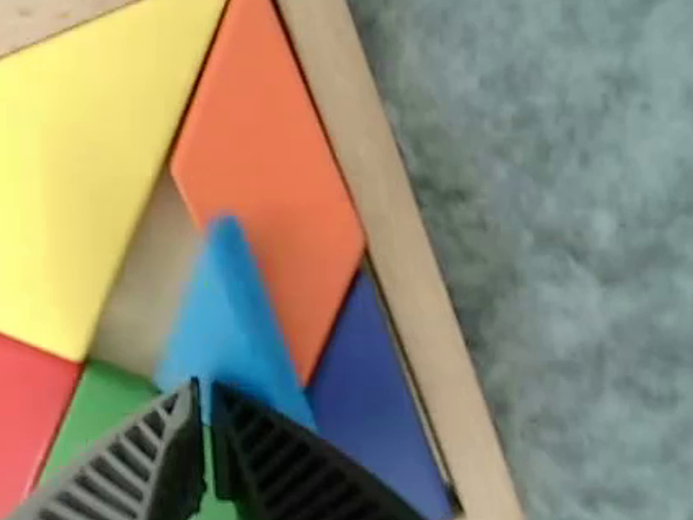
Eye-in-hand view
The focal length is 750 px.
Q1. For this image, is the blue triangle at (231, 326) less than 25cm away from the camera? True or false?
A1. True.

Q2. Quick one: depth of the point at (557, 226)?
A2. ~13.8cm.

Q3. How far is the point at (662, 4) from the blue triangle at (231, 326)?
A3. ~8.9cm.

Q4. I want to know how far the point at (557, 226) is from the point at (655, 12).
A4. ~3.8cm.

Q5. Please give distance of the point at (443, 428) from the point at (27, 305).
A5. ~7.8cm.

